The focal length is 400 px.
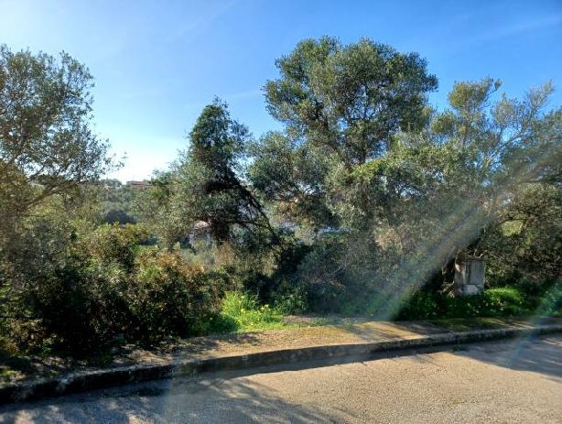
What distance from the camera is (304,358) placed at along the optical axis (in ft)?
15.1

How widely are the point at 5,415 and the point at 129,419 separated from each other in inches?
36.0

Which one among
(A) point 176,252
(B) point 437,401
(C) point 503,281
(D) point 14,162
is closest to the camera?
(B) point 437,401

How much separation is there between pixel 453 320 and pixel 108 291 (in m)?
5.43

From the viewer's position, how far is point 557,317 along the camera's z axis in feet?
26.0

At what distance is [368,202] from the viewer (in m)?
6.96

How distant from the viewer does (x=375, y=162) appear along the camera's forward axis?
6.87m

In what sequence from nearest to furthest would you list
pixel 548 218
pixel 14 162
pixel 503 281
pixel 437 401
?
pixel 437 401
pixel 14 162
pixel 548 218
pixel 503 281

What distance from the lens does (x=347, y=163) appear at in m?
8.30

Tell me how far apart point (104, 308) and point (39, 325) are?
660mm

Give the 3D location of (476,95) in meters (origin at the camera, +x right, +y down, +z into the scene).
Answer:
(4.81, -2.86, 9.75)

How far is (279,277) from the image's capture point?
27.3 feet

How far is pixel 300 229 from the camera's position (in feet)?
29.1

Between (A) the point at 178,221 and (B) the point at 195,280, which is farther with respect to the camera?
(A) the point at 178,221

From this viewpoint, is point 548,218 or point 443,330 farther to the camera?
point 548,218

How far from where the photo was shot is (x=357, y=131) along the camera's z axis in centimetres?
828

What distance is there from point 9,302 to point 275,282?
4.94 meters

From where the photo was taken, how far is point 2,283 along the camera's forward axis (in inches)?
156

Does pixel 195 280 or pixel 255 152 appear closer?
pixel 195 280

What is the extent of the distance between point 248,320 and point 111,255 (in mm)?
2365

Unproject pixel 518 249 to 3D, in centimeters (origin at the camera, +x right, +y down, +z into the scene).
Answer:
(542, 86, 905)

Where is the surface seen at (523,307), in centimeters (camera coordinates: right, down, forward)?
(518, 204, 848)

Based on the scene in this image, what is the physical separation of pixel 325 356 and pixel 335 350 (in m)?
0.15
